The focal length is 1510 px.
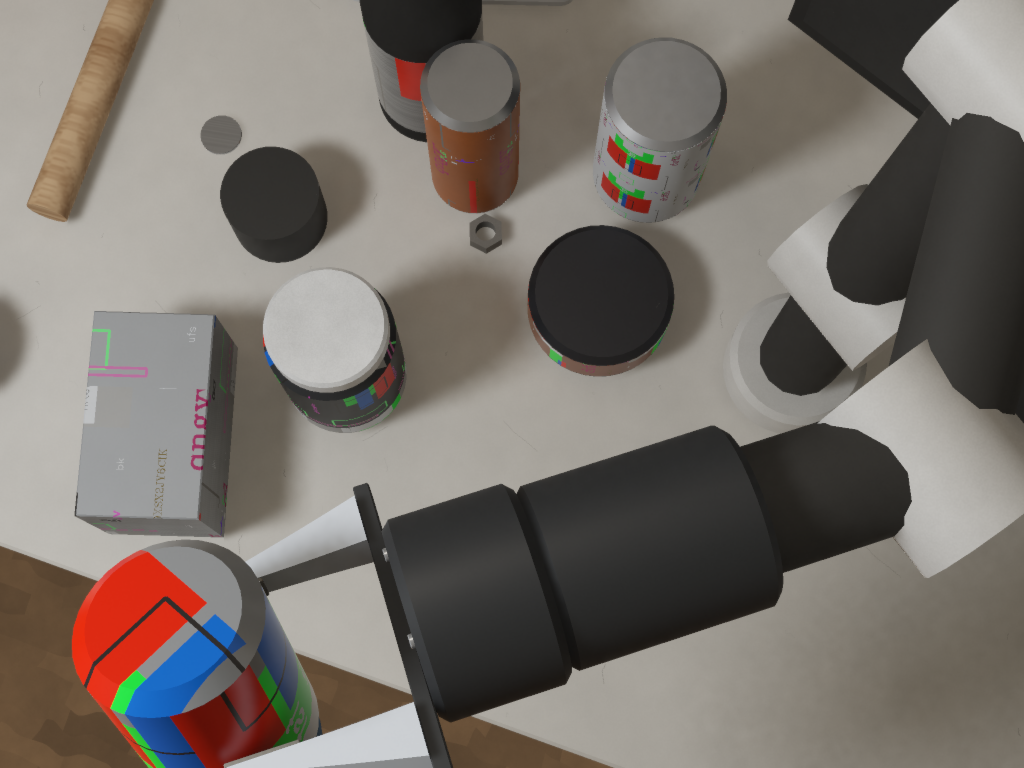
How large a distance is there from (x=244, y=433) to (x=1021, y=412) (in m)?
0.455

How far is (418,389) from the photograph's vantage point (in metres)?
0.892

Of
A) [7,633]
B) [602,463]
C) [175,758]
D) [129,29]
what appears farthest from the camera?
[7,633]

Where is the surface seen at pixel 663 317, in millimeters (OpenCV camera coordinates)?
(87, -38, 867)

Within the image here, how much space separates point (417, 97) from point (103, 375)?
236mm

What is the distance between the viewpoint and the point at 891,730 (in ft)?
2.782

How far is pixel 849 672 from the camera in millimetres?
855

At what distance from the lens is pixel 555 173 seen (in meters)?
0.924

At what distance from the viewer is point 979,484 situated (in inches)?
19.71

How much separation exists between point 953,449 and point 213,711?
25.5 centimetres

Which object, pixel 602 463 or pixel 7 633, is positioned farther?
pixel 7 633

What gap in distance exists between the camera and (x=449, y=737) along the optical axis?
1.720 m

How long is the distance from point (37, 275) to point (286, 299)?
0.207 metres

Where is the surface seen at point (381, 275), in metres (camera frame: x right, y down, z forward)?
(-0.079, -0.065, 0.908)

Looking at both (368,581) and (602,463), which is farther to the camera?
(368,581)

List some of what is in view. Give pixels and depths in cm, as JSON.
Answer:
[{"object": "jar", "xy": [191, 658], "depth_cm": 45.7}]

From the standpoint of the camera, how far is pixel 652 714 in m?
0.850

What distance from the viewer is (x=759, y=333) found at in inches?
34.04
